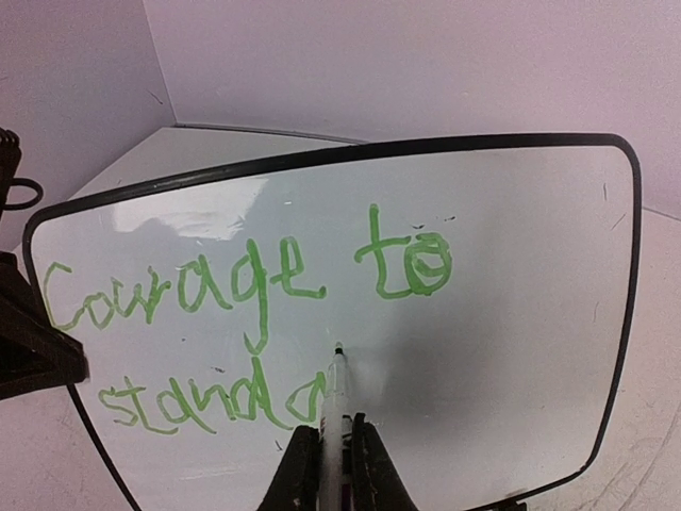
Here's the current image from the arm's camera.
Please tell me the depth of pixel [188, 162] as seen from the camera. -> Approx. 55.7 cm.
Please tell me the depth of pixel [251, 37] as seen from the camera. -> Approx. 53.4 cm.
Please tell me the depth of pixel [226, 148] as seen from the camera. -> Approx. 57.2 cm.
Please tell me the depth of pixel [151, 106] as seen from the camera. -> Approx. 70.1 cm.
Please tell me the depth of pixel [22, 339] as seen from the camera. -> Approx. 12.8 cm.
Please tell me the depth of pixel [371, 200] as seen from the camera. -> Approx. 13.0 cm.
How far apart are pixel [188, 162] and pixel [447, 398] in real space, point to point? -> Approx. 54.4 cm.
